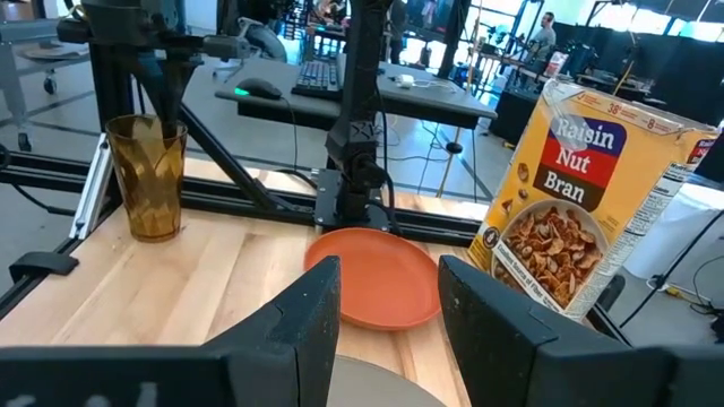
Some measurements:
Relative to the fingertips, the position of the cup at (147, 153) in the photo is higher.
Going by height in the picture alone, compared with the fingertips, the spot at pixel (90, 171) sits higher.
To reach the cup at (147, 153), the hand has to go left.
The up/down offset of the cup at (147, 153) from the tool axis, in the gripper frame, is 1.6 in down.
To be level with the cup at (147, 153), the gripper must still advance 13.5 in.
